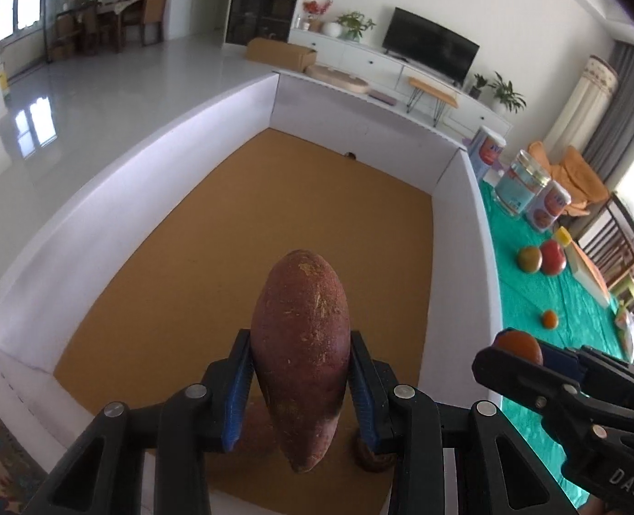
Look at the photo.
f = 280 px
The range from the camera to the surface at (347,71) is 2358 millimetres.
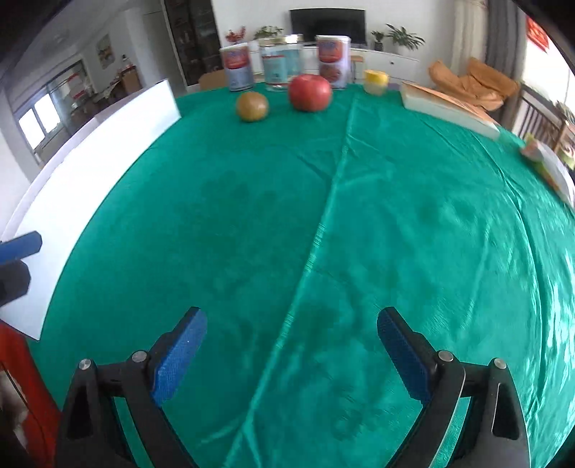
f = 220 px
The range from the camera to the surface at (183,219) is 186 millimetres.
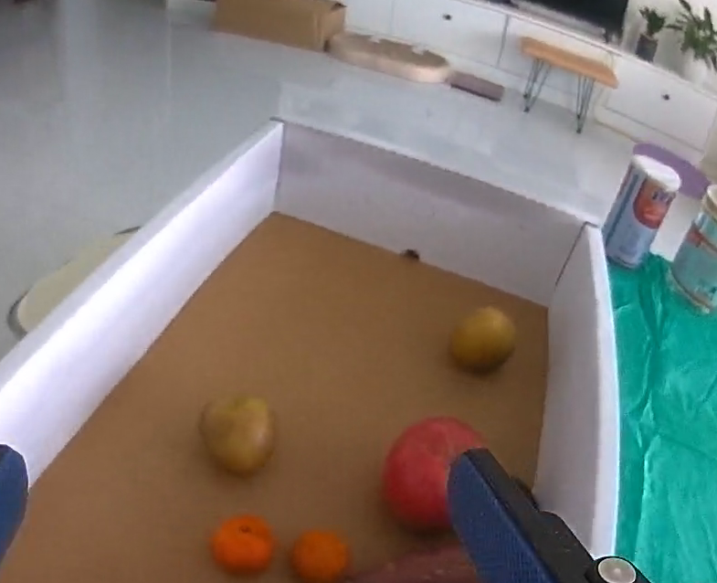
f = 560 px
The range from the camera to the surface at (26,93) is 1918 millimetres.
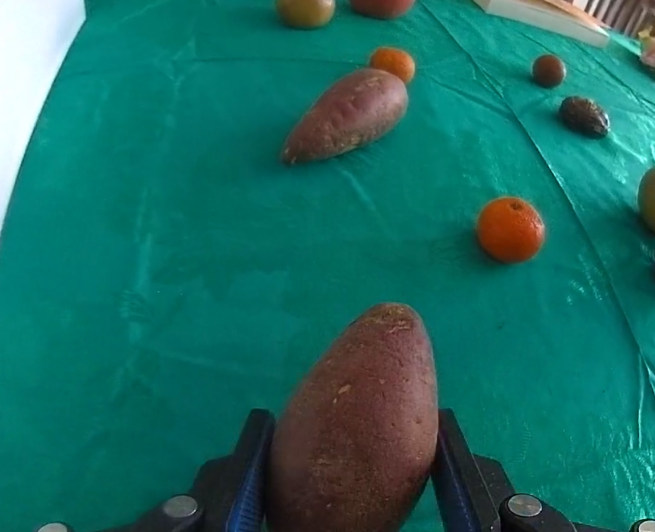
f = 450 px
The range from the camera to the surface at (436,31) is 383 millimetres.
